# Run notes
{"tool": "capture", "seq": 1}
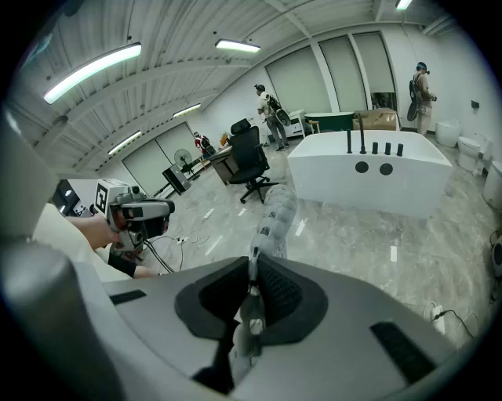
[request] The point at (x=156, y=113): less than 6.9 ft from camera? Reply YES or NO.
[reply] NO
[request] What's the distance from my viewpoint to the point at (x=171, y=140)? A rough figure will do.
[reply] It's roughly 15 ft from the lens.
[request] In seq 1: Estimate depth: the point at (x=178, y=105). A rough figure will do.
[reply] It's 10 ft away.
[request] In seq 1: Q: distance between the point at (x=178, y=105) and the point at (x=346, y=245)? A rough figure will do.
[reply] roughly 18 ft
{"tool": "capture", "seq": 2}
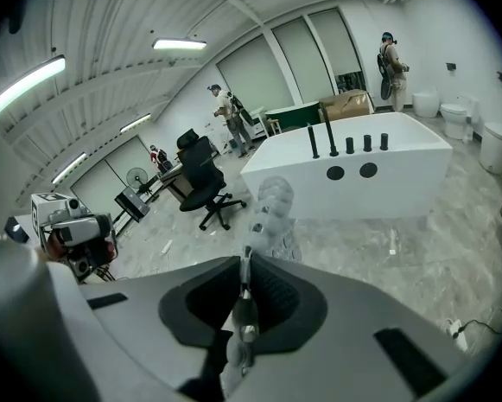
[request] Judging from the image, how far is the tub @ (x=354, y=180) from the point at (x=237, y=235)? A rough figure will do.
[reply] Estimated: 4 ft.
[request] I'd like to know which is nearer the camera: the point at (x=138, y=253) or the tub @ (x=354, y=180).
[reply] The tub @ (x=354, y=180).
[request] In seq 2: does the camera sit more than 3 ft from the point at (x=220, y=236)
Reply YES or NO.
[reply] YES
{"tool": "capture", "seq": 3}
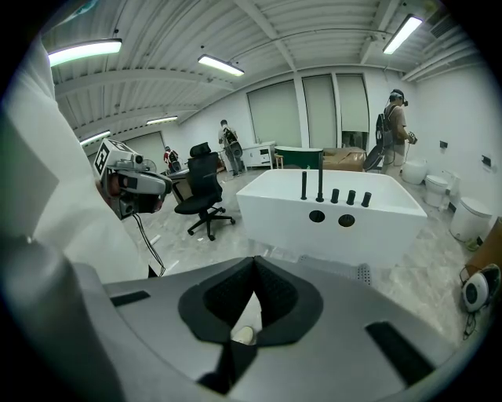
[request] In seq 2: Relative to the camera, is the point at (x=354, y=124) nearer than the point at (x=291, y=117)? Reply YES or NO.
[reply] YES
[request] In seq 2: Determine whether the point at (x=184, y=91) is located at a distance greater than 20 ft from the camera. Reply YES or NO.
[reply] NO
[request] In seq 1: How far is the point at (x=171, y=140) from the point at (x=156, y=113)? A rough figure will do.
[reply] It comes to 6 ft.
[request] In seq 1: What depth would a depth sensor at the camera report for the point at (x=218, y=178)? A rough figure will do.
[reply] About 11 ft from the camera.
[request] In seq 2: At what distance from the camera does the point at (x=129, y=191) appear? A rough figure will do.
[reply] The depth is 10 ft.
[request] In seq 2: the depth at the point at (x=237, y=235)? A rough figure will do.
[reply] Depth: 4 ft.
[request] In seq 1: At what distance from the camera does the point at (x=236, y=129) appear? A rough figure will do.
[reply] 6 ft from the camera.
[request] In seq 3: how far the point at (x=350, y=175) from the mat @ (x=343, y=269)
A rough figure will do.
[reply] approx 3 ft
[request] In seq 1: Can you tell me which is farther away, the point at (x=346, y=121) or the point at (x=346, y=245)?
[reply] That would be the point at (x=346, y=121).
